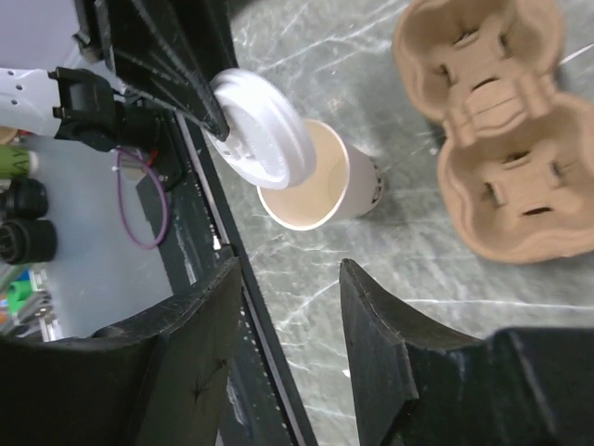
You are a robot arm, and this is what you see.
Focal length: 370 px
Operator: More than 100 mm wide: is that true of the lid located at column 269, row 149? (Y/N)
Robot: N
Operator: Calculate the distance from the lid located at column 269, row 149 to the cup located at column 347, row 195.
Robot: 81 mm
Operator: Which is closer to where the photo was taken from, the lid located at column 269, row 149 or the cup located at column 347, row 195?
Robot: the lid
